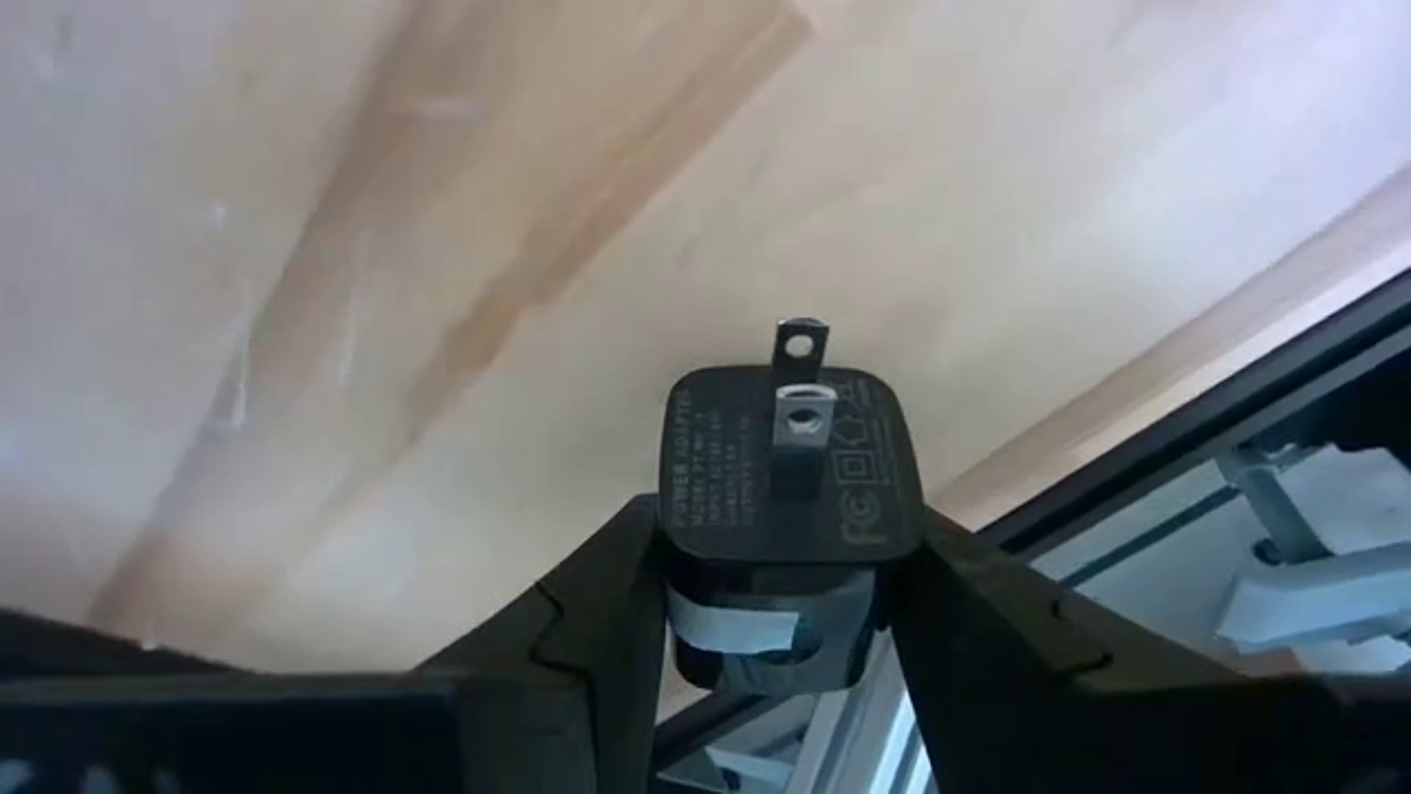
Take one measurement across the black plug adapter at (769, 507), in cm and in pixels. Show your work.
Real size ≈ 3.3 cm
Edges: (660, 507), (924, 507)
Size in pixels = 924 - 660 = 264 px
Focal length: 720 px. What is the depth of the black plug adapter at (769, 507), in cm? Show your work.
Distance from the camera = focal length × real size / size in pixels = 720 × 3.3 / 264 = 9.0 cm
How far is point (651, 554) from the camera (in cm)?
8.6
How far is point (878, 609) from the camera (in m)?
0.090
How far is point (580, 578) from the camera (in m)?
0.076
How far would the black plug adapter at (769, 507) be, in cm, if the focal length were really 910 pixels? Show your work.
Distance from the camera = focal length × real size / size in pixels = 910 × 3.3 / 264 = 11.4 cm
